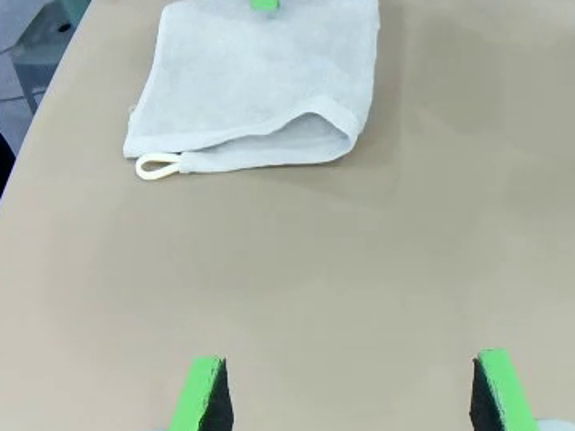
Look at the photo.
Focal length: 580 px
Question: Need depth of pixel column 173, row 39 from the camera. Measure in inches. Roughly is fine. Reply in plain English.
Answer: The estimated depth of pixel column 173, row 39 from the camera is 21 in.

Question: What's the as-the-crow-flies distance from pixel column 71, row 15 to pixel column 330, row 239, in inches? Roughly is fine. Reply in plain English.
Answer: Straight-line distance, pixel column 71, row 15 to pixel column 330, row 239: 47 in.

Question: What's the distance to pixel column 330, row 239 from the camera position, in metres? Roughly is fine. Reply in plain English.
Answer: From the lens, pixel column 330, row 239 is about 0.39 m away.

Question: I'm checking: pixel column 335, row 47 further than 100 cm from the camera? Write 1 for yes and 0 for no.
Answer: 0

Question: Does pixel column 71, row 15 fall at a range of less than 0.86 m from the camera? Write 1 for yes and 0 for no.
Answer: 0

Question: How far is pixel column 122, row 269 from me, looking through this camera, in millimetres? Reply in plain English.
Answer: Pixel column 122, row 269 sits 402 mm from the camera.

